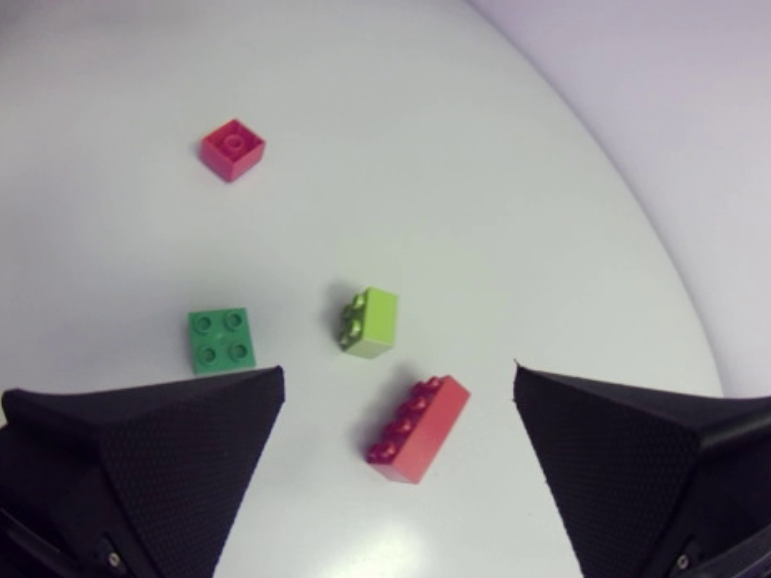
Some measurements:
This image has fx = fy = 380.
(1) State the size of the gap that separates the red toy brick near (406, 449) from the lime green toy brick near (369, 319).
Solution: 0.027 m.
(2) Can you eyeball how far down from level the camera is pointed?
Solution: 55°.
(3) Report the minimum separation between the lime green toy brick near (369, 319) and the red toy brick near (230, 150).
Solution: 0.109 m.
